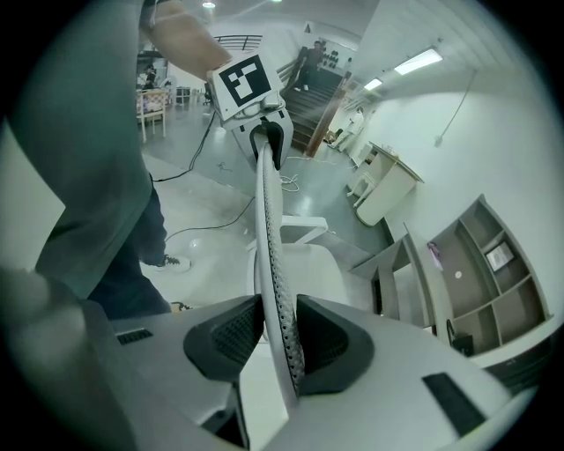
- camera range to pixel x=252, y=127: 18.0 cm
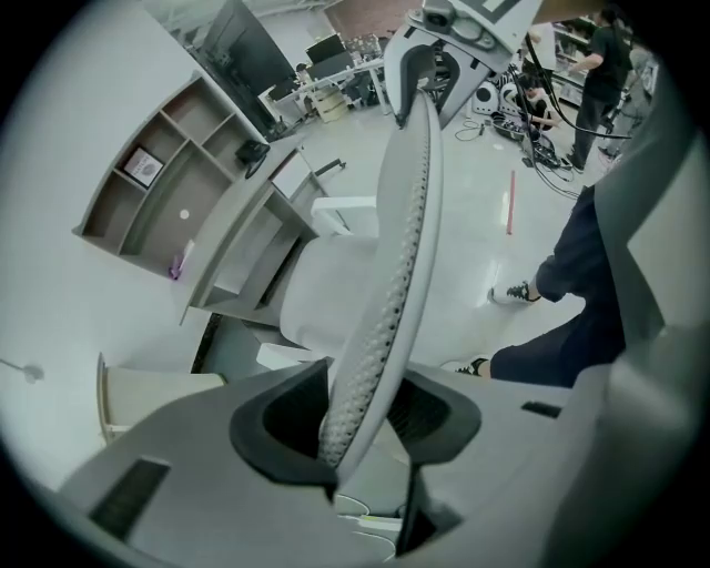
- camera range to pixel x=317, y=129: 226.3 cm
